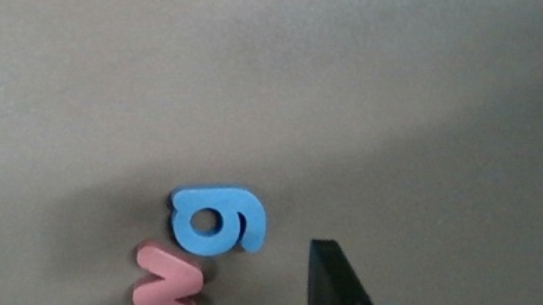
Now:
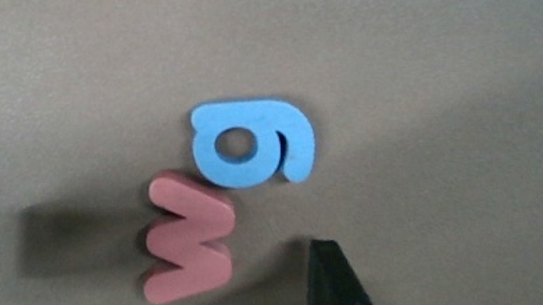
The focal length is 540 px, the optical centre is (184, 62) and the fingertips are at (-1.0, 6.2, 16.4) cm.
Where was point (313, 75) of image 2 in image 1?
[266, 164]
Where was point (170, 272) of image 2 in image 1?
out of view
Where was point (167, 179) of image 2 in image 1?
[151, 247]
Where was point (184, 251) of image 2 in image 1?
out of view
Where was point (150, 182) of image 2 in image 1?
[137, 248]
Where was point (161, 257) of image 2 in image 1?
out of view
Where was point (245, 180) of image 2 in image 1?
[212, 250]
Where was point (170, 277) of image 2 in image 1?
out of view
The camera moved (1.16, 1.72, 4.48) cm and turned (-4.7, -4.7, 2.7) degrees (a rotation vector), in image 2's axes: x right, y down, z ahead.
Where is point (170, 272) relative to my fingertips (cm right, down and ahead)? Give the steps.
In image 1: out of view, so can't triangulate
Depth by eye ≈ 14.7 cm
Right of the camera = (x - centre x) · depth / focal length = (170 - 184) · 14.7 / 540 = -0.4 cm
Down from the camera = (y - centre y) · depth / focal length = (272 - 62) · 14.7 / 540 = 5.7 cm
Offset = (right, down, depth) - fingertips = (-0.4, 5.7, 14.7) - (-1.0, 6.2, 16.4) = (0.6, -0.5, -1.7) cm
Between the fingers? yes
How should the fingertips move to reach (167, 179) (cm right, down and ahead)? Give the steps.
In image 1: (151, 247)
Lens distortion: small
Corrected for the turn = (151, 247) rotated by (4.7, 4.7, -2.7) degrees = (203, 199)
Parallax in x = 203 - 167 = 36 px
Pixels from centre = 203 - 184 = 19 px
Depth = (focal length · move right - pixels from centre · move ahead) / parallax = (540 · 1.16 - 19 · 4.48) / 36 = (626.4 - 85.12) / 36 = 541.28 / 36 = 15.0 cm
Right of the camera = (x - centre x) · depth / focal length = (167 - 184) · 15.0 / 540 = -0.5 cm
Down from the camera = (y - centre y) · depth / focal length = (179 - 62) · 15.0 / 540 = 3.2 cm
Offset = (right, down, depth) - fingertips = (-0.5, 3.2, 15.0) - (-1.0, 6.2, 16.4) = (0.5, -3.0, -1.4) cm
Between the fingers? no
